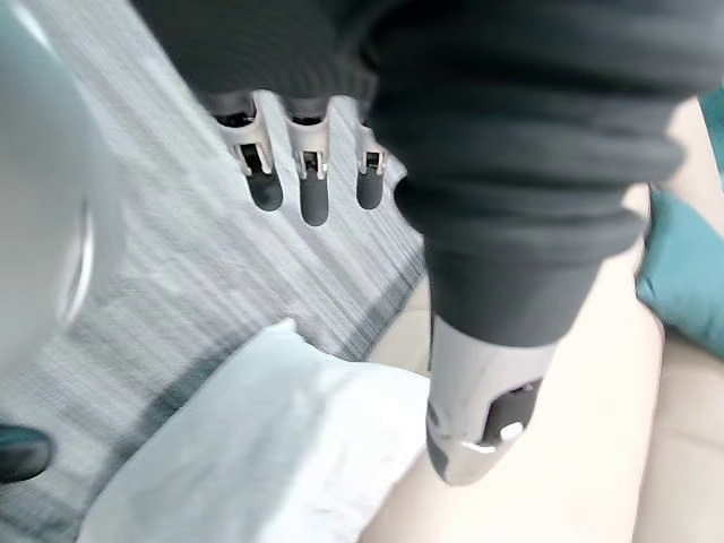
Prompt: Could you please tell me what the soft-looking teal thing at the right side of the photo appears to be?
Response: A cushion or pillow

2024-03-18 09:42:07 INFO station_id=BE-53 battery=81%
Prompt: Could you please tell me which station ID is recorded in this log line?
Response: BE-53

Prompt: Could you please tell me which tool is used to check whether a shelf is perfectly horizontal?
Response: A spirit level

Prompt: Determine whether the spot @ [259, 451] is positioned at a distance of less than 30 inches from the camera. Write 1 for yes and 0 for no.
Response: 1

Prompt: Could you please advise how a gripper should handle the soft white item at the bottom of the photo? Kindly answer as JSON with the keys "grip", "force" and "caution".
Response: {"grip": "pinch a loose edge or corner", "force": "gentle but firm", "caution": "lift slowly so it does not slip or snag"}

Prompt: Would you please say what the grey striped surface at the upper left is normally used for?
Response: It looks like a floor covering, which is normally used for walking on.

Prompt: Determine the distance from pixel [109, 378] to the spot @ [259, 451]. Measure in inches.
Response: 11.9 inches

